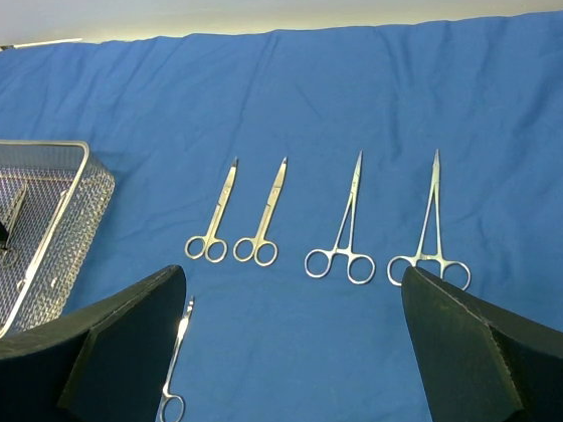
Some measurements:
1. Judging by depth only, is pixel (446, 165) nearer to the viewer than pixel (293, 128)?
yes
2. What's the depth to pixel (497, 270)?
around 35.6 cm
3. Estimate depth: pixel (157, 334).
around 12.1 cm
